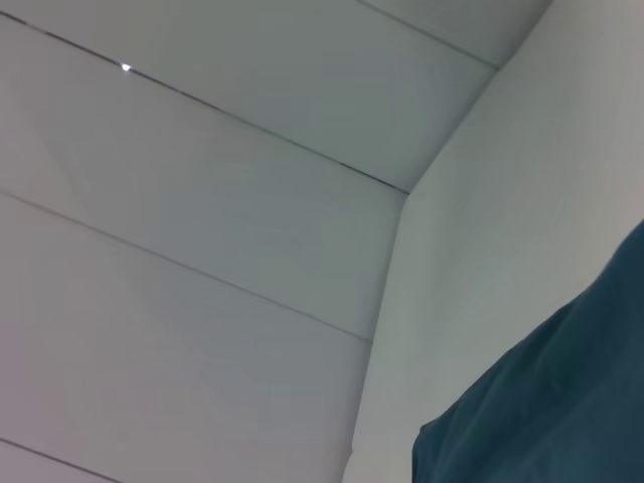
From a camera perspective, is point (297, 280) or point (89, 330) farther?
point (297, 280)

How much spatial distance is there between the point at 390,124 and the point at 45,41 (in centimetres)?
74.5

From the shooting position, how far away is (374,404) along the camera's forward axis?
39.54 inches

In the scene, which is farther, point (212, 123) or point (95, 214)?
point (212, 123)

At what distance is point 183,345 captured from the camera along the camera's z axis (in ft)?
3.490

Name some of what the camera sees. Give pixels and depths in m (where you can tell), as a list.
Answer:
- shirt [553, 403]
- panelled wall [200, 252]: 1.167 m

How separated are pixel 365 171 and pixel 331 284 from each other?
298 mm

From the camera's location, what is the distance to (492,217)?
2.713 ft

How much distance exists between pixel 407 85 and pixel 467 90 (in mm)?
113

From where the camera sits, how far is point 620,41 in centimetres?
67.1

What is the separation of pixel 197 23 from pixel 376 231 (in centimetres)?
55.1

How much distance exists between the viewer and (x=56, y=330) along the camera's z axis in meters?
1.019

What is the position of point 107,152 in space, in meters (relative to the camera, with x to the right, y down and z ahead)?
(-0.439, -0.182, 1.219)

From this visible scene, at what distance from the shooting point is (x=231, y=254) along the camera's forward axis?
3.880ft

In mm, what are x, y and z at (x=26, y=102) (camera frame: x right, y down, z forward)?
(-599, -282, 1222)

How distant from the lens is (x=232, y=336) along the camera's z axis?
109.7cm

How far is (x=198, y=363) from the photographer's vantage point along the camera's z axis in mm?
1054

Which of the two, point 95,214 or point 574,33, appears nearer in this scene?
point 574,33
